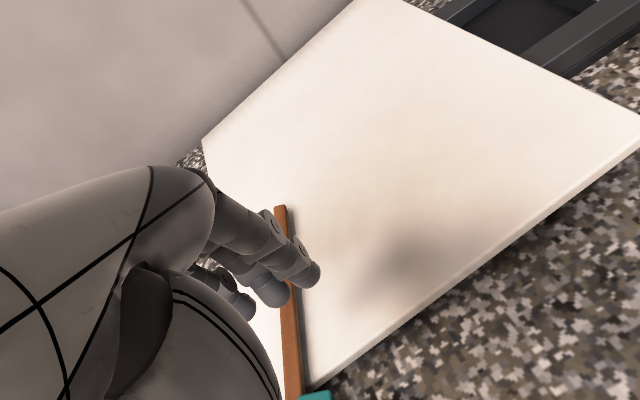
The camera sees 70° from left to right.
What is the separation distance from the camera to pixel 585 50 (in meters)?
0.304

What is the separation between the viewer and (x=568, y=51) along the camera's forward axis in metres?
0.300

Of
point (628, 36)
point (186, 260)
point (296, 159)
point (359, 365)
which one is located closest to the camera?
point (186, 260)

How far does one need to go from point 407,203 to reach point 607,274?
0.111 metres

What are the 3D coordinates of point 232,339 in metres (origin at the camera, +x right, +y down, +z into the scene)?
(-0.017, 0.027, 0.088)

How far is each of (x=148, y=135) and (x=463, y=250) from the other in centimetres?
40.6

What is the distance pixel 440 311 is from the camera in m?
0.254

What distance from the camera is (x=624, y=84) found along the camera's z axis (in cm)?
28.8

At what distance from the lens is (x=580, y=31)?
303mm

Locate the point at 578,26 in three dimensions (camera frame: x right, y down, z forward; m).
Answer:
(0.174, -0.117, 0.307)

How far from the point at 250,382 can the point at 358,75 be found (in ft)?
1.153

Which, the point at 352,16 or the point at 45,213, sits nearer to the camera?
the point at 45,213

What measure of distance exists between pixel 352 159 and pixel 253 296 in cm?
12.4

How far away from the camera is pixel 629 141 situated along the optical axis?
0.220 metres

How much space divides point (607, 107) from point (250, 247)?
0.199 metres

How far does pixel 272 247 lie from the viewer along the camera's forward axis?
0.181 m

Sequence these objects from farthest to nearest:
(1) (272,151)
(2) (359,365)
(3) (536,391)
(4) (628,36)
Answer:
(1) (272,151), (4) (628,36), (2) (359,365), (3) (536,391)

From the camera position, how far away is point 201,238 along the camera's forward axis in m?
0.116

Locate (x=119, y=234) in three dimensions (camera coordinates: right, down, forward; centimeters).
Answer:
(-3.7, 0.6, 8.4)

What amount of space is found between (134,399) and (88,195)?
4.0 centimetres

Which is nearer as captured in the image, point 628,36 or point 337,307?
point 337,307

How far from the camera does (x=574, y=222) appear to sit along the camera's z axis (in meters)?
0.247
